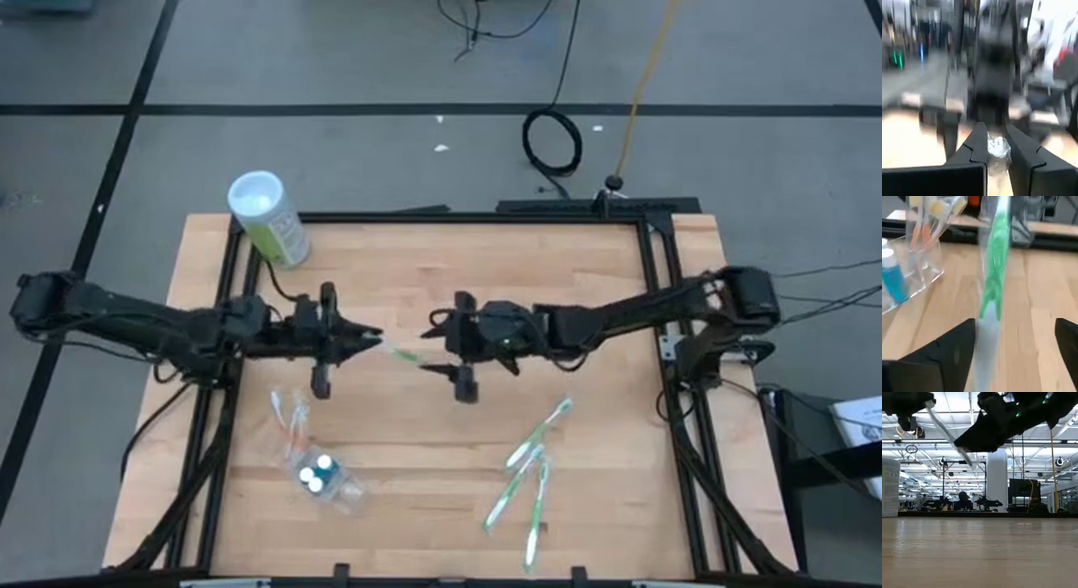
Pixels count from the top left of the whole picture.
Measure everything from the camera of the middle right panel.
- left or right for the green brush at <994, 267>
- Left!
